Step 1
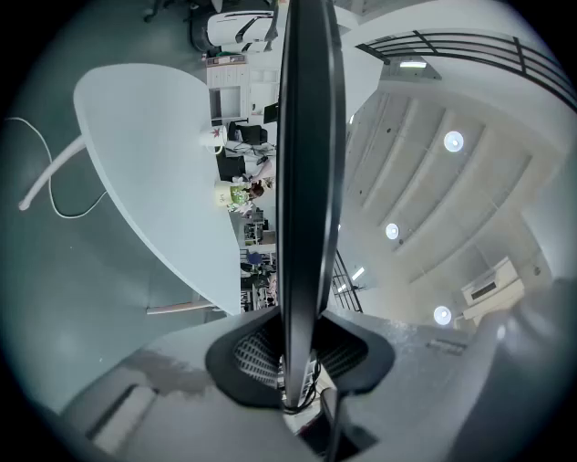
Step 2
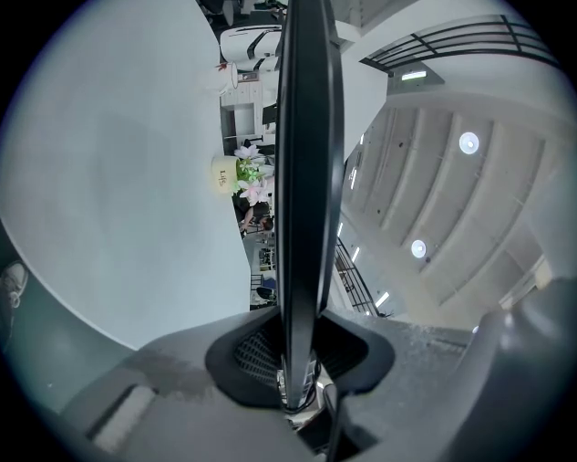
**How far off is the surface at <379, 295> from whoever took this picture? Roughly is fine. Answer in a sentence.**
Its depth is about 4.8 m.

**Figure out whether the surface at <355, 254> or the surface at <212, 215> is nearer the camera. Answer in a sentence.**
The surface at <212, 215> is closer to the camera.

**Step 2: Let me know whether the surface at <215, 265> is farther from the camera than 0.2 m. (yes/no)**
yes

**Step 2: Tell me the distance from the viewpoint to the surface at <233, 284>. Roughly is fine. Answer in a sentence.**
I'd say 0.5 m.

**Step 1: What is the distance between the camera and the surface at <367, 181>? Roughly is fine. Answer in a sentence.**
The depth is 5.4 m.

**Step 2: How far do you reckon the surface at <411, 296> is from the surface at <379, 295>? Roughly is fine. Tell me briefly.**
Estimated: 1.5 m.

